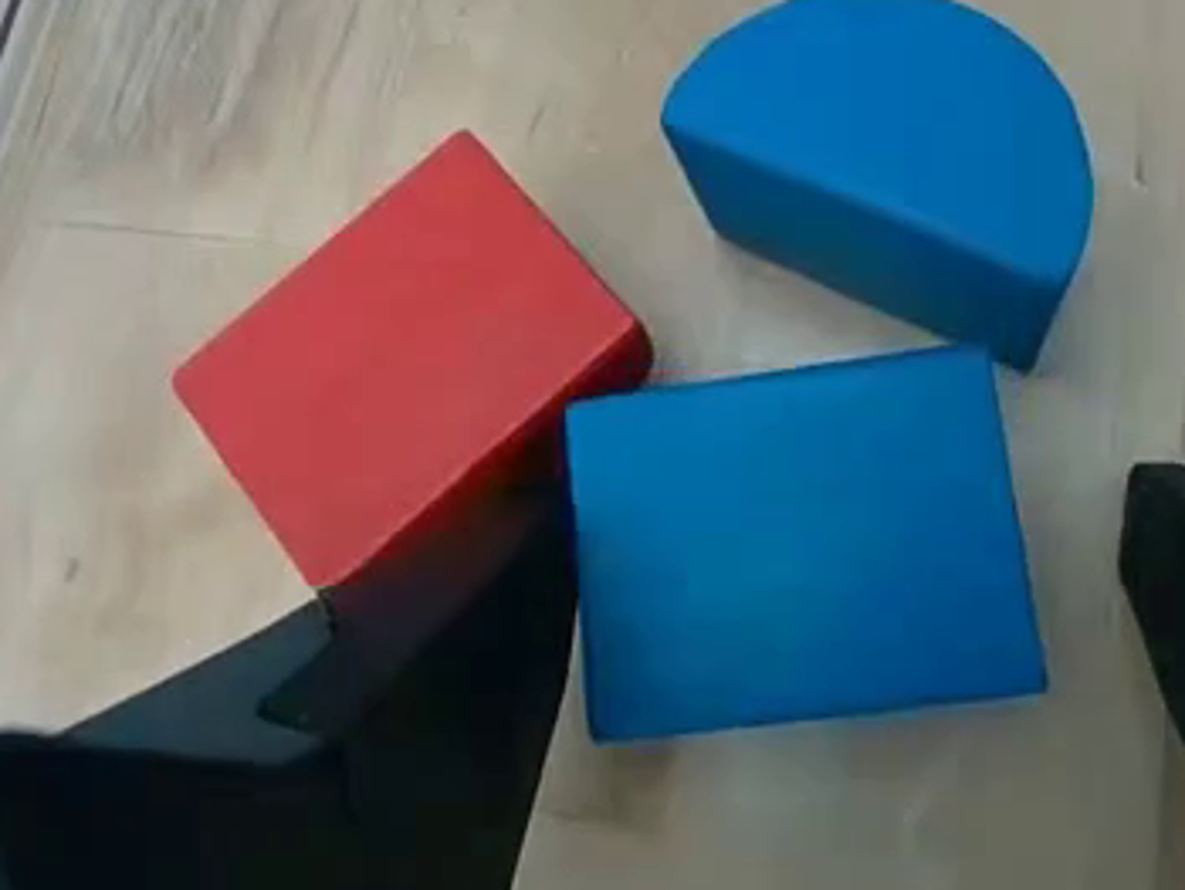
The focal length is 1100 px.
Q1. To move the blue rectangular block at (800, 543) farther from the frame's centre, would a right or left pan of the camera help?
Options: right | left
A1. left

Q2. From the camera's view, to catch the blue rectangular block at (800, 543) before it topples sideways into the red cube at (411, 357), put the support on its right or left side?
Options: left | right
A2. left

Q3. In a copy of this image mirrored left-to-right, is the blue half-round to the right or left of the red cube at (411, 357)?
Options: right | left
A3. left

